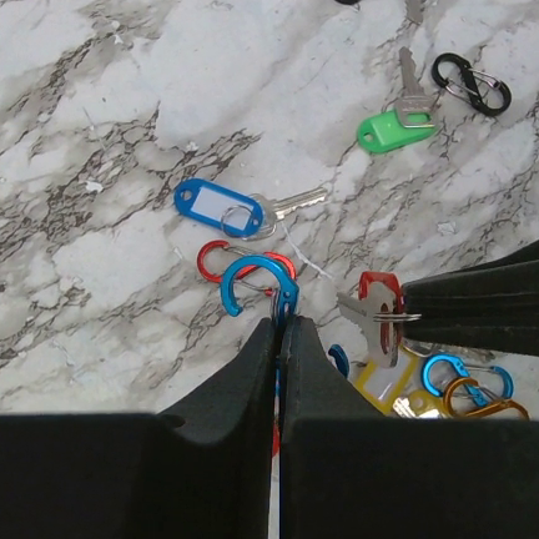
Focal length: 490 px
(1) longest dimension the blue-tagged key seen at x=201, y=200
Solution: 4.8 centimetres or so.
(2) Tell me which of the blue-tagged key seen at x=201, y=200 and the blue metal carabiner clip seen at x=285, y=302 is more distant from the lens.
Solution: Probably the blue-tagged key.
(3) Grasp planning: width of the blue-tagged key seen at x=201, y=200?
Solution: It measures about 2.1 centimetres.
